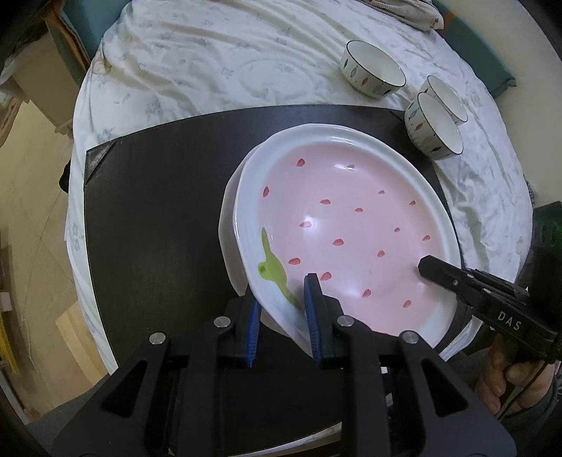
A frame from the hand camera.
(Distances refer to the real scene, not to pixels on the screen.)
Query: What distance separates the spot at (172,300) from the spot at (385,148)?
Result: ~24.2 cm
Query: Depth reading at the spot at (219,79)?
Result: Maybe 22.9 cm.
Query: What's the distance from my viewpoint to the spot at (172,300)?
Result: Its depth is about 17.1 cm.
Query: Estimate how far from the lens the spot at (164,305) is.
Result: I'd say 16.8 cm.
